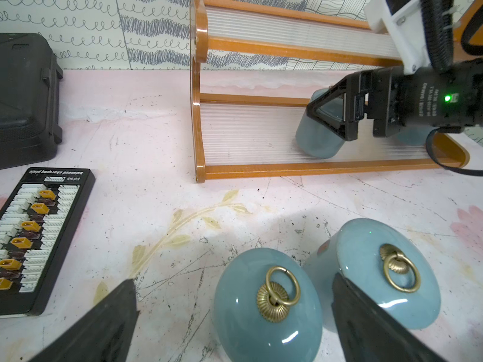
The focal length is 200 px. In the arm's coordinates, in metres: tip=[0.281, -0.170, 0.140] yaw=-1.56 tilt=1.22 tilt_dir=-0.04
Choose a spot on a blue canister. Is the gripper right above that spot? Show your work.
Blue canister: at (267, 317)
Going straight down, the gripper lands at: (225, 313)
Gap right in the image ≈ 0.025 m
Gap up in the image ≈ -0.003 m
Image right, in the arm's axes = (cos(yaw), sin(yaw)) = (cos(-1.56), sin(-1.56)) = (0.011, -1.000)
Image up, in the arm's axes = (-sin(yaw), cos(yaw)) = (1.000, 0.011)
Move = gap right × image right + gap up × image up = 0.025 × (0.011, -1.000) + (-0.003) × (1.000, 0.011) = (-0.003, -0.025) m
Goal = tip + move = (0.281, -0.170) + (-0.003, -0.025) = (0.278, -0.195) m
Length of the move = √((-0.003)² + (-0.025)²) = 0.025 m
Lined up (within 0.02 m)? 0.025 ≥ 0.02, so no
